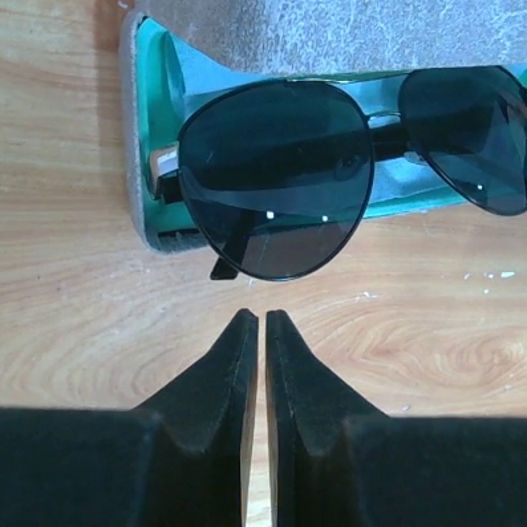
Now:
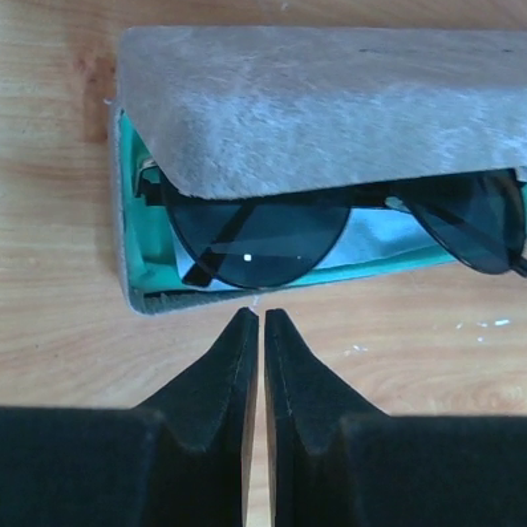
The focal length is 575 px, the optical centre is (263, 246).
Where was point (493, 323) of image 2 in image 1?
[499, 274]
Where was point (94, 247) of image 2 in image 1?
[104, 168]
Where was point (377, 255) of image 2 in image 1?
[396, 194]
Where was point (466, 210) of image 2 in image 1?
[484, 143]
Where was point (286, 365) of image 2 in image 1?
on the gripper
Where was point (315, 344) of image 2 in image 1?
[326, 288]
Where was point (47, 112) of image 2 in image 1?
[57, 10]
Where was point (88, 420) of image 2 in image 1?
on the gripper
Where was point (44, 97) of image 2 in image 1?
out of view
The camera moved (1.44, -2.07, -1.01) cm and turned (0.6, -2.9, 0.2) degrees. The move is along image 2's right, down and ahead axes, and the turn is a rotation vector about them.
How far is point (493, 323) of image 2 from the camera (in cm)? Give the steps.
Same point in image 1: (499, 274)
Lens distortion: small
Without the rotation = (499, 274) rotated by (-0.6, 2.9, -0.2) degrees = (534, 280)
Disparity in y = 280 - 323 = -43 px
Pixels from centre = 280 - 246 = 34 px
Depth = (focal length · move down - pixels from centre · move ahead) / disparity = (575 · (-2.07) - 34 · (-1.01)) / (-43) = (-1190.25 - (-34.34)) / (-43) = -1155.91 / (-43) = 26.9 cm
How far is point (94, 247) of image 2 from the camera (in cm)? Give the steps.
Same point in image 1: (104, 168)
Lens distortion: small
Without the rotation = (104, 168) rotated by (-0.6, 2.9, -0.2) degrees = (135, 176)
Disparity in y = 176 - 247 = -71 px
Pixels from centre = 176 - 246 = -70 px
Depth = (focal length · move down - pixels from centre · move ahead) / disparity = (575 · (-2.07) - (-70) · (-1.01)) / (-71) = (-1190.25 - 70.7) / (-71) = -1260.95 / (-71) = 17.8 cm
